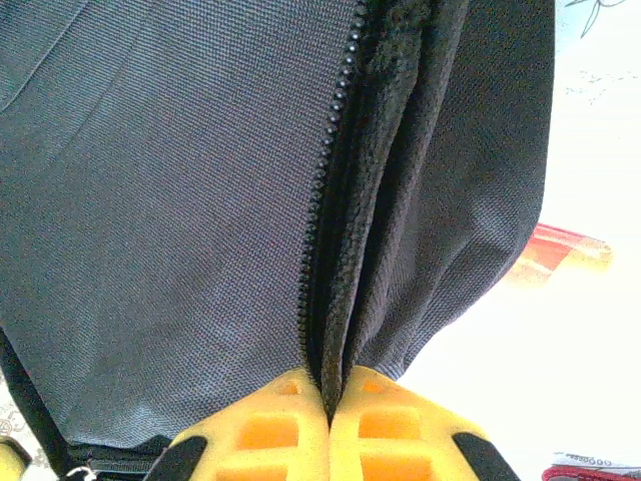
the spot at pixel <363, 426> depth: 69 millimeters
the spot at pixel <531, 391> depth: 195 millimeters
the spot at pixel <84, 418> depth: 164 millimeters
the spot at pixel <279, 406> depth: 73 millimeters
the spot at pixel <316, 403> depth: 73 millimeters
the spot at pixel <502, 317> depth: 193 millimeters
